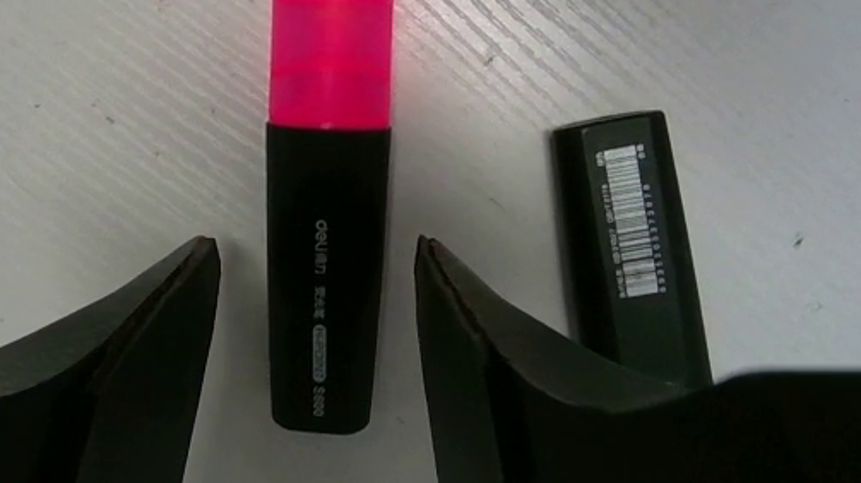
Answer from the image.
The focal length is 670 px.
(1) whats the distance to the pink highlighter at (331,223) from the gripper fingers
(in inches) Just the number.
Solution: 0.4
